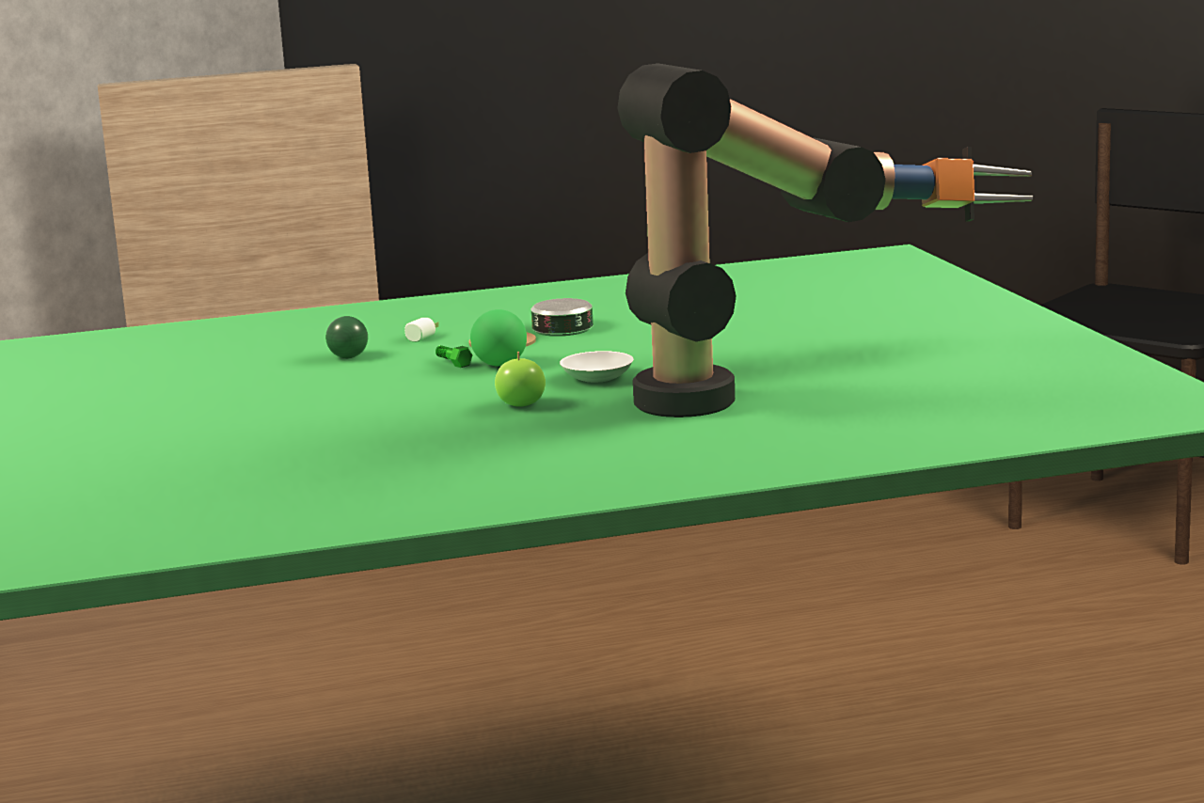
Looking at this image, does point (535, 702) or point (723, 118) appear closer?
point (723, 118)

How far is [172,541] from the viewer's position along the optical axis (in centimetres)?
196.2

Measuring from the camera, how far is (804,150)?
2.347 m

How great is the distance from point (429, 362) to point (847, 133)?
105.33 inches

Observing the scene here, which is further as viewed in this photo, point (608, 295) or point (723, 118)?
point (608, 295)

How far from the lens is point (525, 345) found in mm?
2532

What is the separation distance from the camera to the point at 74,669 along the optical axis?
3.742m

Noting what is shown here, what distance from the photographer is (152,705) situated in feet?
11.692

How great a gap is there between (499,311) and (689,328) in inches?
13.89

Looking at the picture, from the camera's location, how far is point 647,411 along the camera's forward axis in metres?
2.298

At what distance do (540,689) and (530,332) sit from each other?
104.3cm

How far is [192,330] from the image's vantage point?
9.240ft

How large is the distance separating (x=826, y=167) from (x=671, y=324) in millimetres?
303

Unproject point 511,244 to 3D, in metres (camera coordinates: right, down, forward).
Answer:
(-0.275, -0.474, 5.921)

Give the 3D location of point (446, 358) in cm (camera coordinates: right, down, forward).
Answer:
(-20.5, -5.6, 257.2)

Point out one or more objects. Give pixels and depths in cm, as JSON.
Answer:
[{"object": "can", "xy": [562, 317], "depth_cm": 266.6}]

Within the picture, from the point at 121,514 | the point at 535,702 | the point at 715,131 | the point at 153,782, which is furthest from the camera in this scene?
the point at 535,702

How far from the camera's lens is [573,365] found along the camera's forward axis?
2.482 metres
